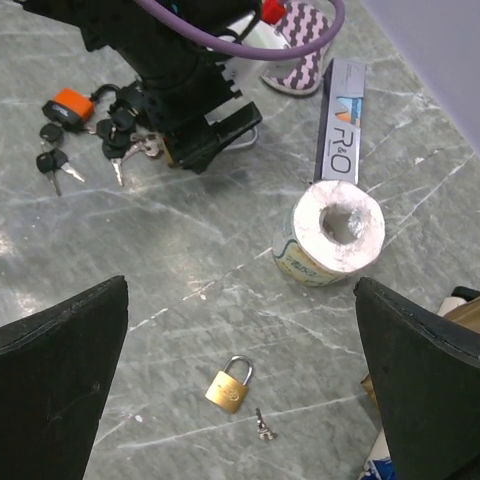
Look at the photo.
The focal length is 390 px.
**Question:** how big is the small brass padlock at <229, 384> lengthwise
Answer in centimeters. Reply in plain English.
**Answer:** The span of the small brass padlock at <229, 384> along its longest direction is 5.9 cm.

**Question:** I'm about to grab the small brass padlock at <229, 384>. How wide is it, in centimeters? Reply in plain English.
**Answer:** The width across the small brass padlock at <229, 384> works out to 3.7 cm.

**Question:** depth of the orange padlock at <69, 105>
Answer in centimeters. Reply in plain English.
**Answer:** The camera is separated from the orange padlock at <69, 105> by 46.6 cm.

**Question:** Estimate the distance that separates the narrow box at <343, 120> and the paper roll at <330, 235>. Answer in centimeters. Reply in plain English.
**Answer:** The distance separating the narrow box at <343, 120> and the paper roll at <330, 235> is roughly 18.1 cm.

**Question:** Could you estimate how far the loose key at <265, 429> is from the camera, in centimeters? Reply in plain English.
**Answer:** The loose key at <265, 429> is at a depth of 42.4 cm.

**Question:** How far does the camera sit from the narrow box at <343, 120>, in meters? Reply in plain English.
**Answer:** The range from the camera to the narrow box at <343, 120> is 0.505 m.

